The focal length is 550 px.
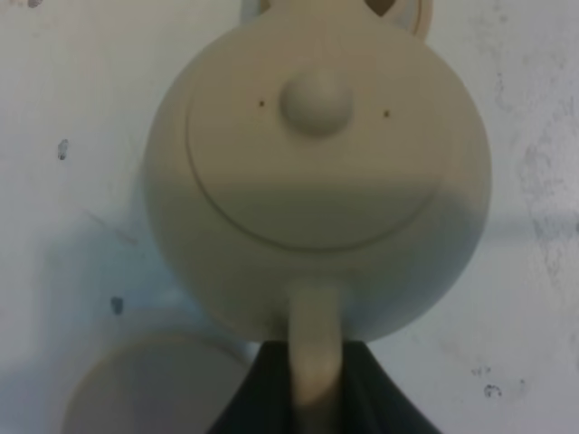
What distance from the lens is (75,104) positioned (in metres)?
0.254

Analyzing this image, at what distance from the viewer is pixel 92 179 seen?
253 millimetres

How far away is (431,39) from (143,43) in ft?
0.411

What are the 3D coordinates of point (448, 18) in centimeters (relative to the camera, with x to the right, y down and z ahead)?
(6.4, -7.9, 22.5)

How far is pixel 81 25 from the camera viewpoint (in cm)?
25.3

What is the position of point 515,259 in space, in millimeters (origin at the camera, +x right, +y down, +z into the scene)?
(90, 18, 221)

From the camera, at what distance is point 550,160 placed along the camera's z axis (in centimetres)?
21.9

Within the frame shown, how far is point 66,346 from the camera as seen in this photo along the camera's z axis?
0.254 metres

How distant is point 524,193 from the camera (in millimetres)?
220

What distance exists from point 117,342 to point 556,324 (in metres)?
0.187

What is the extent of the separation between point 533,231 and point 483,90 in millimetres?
60

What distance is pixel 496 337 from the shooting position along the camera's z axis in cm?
22.3

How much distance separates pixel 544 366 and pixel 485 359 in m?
0.022

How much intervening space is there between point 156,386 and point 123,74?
5.49 inches

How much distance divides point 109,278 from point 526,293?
17.9 cm

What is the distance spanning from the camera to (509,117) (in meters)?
0.221

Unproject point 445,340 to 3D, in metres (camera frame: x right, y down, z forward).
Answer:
(0.064, 0.051, 0.226)

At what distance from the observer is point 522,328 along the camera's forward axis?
221 millimetres
